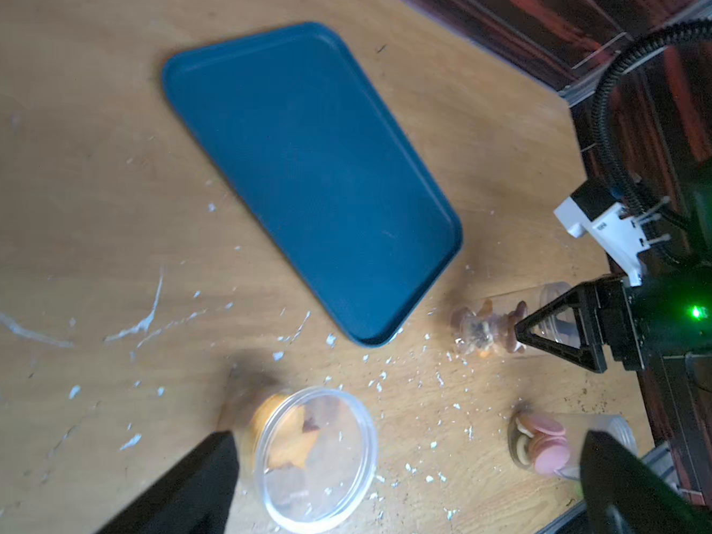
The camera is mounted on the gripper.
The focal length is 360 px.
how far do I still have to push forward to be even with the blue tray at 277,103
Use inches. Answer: 13.2 in
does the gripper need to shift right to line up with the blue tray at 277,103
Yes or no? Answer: no
